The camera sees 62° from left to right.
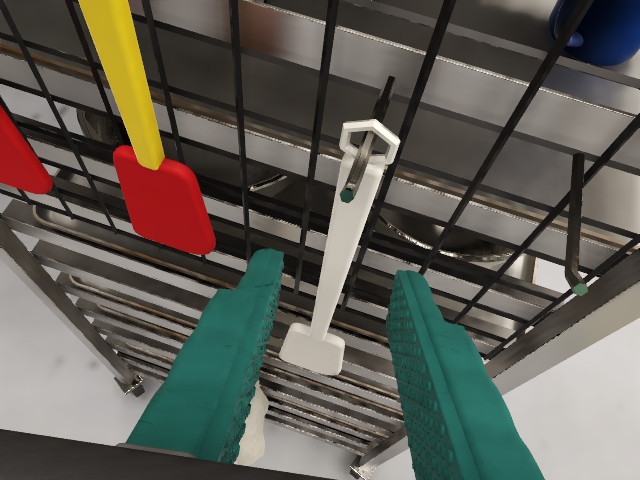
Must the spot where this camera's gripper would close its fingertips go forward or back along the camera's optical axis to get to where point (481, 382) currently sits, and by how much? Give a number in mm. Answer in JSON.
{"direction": "back", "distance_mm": 78}

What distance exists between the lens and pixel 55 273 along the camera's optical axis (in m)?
1.49

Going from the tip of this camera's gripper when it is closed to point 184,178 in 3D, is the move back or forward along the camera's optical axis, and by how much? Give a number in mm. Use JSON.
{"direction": "forward", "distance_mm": 65}

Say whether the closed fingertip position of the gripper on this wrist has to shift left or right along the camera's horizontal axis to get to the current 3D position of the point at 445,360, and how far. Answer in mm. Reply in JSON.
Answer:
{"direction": "right", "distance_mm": 26}

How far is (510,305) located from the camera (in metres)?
0.42

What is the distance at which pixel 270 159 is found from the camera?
0.35 m

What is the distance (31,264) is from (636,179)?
0.69 meters

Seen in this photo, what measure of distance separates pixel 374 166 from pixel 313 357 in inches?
10.72

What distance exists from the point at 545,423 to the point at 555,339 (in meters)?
1.19

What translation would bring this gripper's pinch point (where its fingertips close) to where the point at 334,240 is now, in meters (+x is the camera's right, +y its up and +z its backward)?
(0.001, 0.019, -0.067)

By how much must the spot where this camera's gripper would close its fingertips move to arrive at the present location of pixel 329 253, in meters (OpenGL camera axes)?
(-0.001, 0.012, -0.080)

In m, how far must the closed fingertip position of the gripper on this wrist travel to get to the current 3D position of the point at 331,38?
0.10

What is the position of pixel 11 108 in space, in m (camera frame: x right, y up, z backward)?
(-1.005, 0.428, -1.746)

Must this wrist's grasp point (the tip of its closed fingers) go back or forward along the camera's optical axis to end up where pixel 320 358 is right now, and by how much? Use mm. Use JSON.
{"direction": "forward", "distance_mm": 245}

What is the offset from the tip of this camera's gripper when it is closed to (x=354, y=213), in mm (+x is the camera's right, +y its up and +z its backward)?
(10, 31, -40)

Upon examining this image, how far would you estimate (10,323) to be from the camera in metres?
1.42

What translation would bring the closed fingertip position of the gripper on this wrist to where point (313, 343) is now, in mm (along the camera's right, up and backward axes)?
(-11, -63, -218)

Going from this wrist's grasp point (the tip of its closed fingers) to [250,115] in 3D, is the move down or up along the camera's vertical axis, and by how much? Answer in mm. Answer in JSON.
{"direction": "up", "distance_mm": 82}

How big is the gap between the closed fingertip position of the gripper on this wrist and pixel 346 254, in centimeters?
7.6

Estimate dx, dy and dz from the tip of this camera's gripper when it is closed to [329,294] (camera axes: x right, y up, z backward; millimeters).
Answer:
(0, -15, -125)
